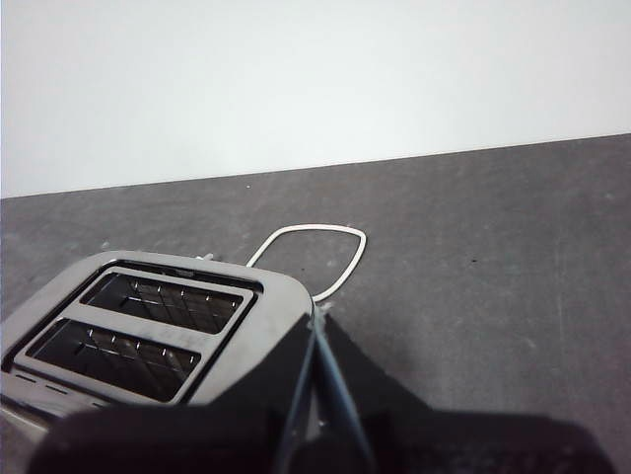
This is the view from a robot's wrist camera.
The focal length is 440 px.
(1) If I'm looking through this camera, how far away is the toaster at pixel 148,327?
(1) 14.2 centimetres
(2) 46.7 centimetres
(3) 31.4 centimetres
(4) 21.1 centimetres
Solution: 3
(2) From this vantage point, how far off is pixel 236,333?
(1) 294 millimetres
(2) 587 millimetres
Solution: 1
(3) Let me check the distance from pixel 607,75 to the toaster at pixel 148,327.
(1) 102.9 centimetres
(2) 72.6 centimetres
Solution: 2
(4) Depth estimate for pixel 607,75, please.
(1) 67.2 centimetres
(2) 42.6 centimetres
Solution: 1
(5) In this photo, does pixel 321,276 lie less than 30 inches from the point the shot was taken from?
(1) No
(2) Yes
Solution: 2
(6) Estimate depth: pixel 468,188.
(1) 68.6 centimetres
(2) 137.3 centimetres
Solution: 1
